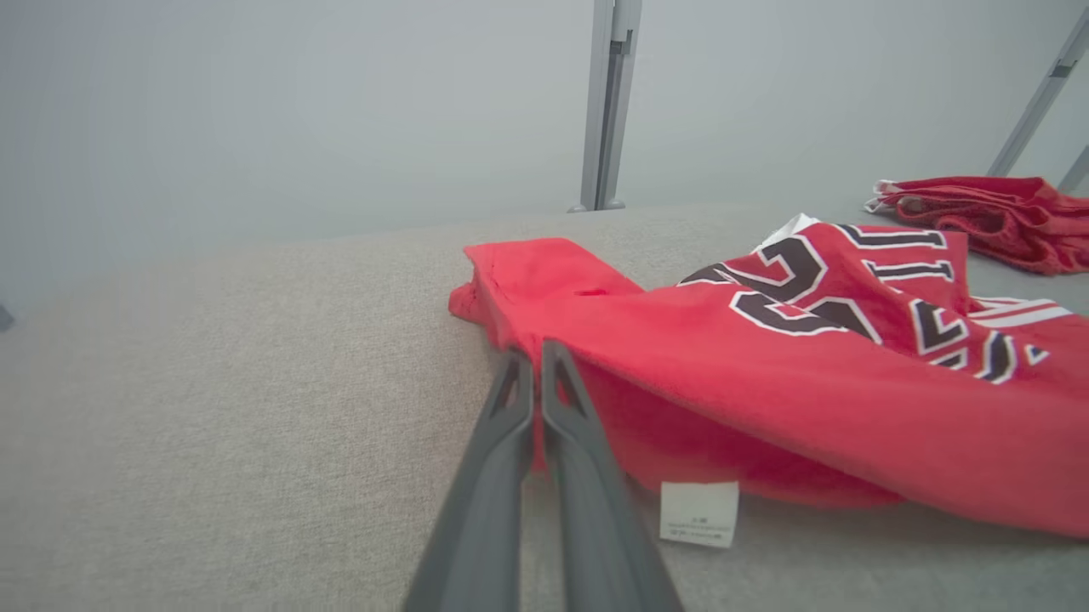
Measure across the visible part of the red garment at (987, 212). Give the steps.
True span ≈ 6.4 cm
Opposite edges: (973, 249), (1001, 178)
Apparent span = √((1001 - 973)² + (249 - 178)²) = 76 px
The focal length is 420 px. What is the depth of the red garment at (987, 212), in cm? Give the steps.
Distance from the camera = focal length · true span / apparent span = 420 · 6.4 / 76 = 35.4 cm
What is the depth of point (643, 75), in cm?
65.6
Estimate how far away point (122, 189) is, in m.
0.516
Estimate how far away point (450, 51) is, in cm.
55.1
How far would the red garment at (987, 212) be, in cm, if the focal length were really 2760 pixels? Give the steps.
Distance from the camera = focal length · true span / apparent span = 2760 · 6.4 / 76 = 232.4 cm
